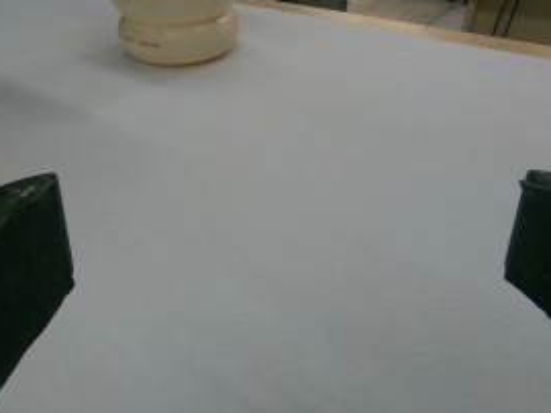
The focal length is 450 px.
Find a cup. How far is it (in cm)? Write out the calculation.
Pixel: (172, 13)
Edge pixels: (117, 8), (233, 8)
Size in the image = 233 - 117 = 116 px
Actual size ≈ 9.1 cm
Distance from the camera = focal length * actual size / size in the image = 450 * 9.1 / 116 = 35.3 cm
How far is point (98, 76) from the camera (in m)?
0.351
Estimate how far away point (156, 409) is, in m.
0.142
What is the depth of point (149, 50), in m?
0.351
